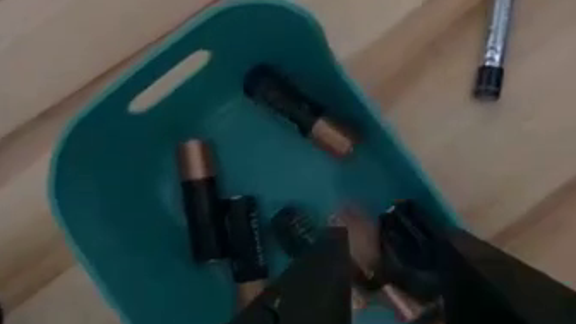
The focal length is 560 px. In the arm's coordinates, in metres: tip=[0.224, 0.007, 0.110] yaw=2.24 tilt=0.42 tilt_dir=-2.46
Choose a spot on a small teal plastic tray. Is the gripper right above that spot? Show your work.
Small teal plastic tray: at (119, 210)
Going straight down, the gripper lands at: (373, 225)
Error right in the picture ≈ -0.091 m
Error up in the picture ≈ 0.007 m
Picture right, in the arm's axes = (cos(yaw), sin(yaw)) = (cos(2.24), sin(2.24)) = (-0.620, 0.784)
Picture up, in the arm's axes = (-sin(yaw), cos(yaw)) = (-0.784, -0.620)
Move = error right × picture right + error up × picture up = -0.091 × (-0.620, 0.784) + 0.007 × (-0.784, -0.620) = (0.051, -0.076) m
Target = tip + move = (0.224, 0.007) + (0.051, -0.076) = (0.275, -0.069) m
Distance to move = √(0.051² + (-0.076)²) = 0.092 m
Lined up (within 0.02 m)? 0.092 ≥ 0.02, so no
